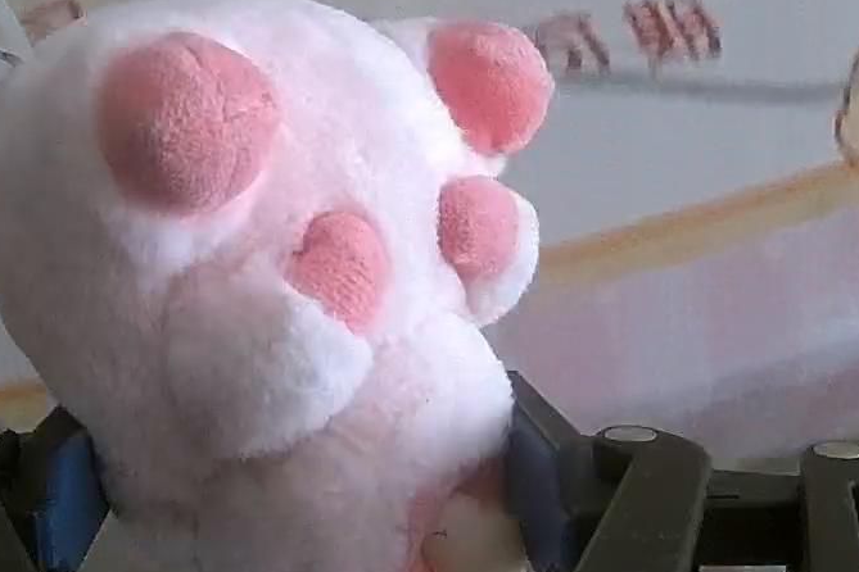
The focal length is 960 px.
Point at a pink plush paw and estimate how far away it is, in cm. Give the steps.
Pixel: (188, 116)
Opposite edges: (104, 155), (273, 91)
Apparent span = √((273 − 104)² + (155 − 91)²) = 181 px
Real span ≈ 1.8 cm
Distance = focal length × real span ÷ apparent span = 960 × 1.8 ÷ 181 = 9.5 cm
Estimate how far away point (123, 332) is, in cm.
9.9
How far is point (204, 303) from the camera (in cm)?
9.7
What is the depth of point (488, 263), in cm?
10.8
